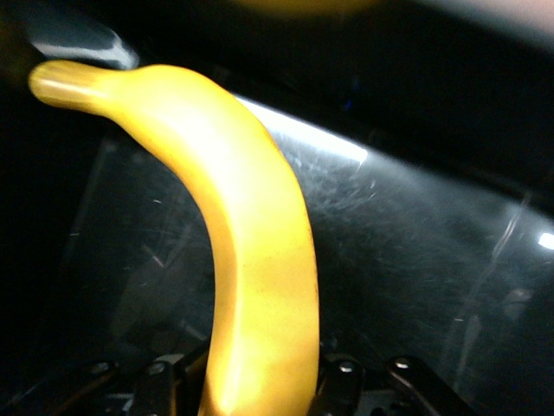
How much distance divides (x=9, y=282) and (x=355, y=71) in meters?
0.176

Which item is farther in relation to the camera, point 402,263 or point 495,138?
point 402,263

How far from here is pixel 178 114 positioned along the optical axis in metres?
0.105

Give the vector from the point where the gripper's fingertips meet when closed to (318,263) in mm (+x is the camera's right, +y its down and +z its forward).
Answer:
(30, -36, 7)

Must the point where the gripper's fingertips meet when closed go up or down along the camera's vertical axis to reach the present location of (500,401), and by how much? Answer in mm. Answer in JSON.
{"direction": "down", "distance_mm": 34}

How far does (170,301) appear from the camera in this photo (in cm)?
17.9

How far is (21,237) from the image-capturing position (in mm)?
150

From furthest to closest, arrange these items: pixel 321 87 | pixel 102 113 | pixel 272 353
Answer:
1. pixel 321 87
2. pixel 102 113
3. pixel 272 353

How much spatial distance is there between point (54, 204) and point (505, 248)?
0.728 ft

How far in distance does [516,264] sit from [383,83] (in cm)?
11.8

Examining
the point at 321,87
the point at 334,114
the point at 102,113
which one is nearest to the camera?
the point at 102,113

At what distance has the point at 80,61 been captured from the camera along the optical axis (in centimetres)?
13.6

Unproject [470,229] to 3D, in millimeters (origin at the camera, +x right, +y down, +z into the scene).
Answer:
(95, 9, 165)

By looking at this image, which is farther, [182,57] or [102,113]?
[182,57]

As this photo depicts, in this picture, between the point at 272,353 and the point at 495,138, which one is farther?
the point at 495,138

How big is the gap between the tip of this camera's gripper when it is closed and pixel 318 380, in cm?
6.6

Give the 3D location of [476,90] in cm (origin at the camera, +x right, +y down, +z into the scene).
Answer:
(5.9, -3.6, 10.0)

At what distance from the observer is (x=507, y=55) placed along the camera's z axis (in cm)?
8.1

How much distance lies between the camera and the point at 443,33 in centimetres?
8.2

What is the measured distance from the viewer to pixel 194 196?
111 mm

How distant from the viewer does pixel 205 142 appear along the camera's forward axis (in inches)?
4.04

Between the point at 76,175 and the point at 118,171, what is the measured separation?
0.019 metres

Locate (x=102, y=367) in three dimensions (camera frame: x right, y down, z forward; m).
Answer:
(-0.058, 0.051, 0.109)

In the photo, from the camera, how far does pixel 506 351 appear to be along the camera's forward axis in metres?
0.168

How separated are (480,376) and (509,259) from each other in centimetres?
6.2

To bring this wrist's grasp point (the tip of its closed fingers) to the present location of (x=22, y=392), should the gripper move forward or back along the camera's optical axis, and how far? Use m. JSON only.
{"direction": "forward", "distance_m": 0.026}

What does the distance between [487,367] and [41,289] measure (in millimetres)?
235
